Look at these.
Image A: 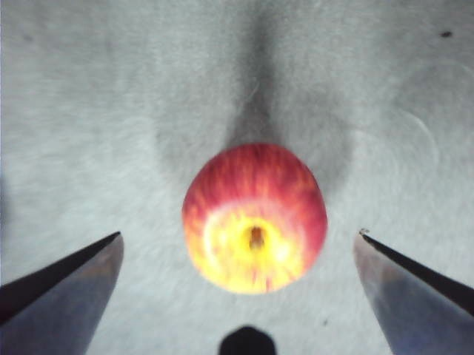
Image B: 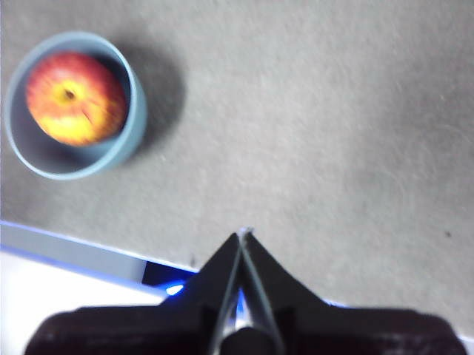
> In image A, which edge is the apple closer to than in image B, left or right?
Right.
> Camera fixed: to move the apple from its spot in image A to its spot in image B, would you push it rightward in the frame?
No.
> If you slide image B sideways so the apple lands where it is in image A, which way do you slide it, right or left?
Right.
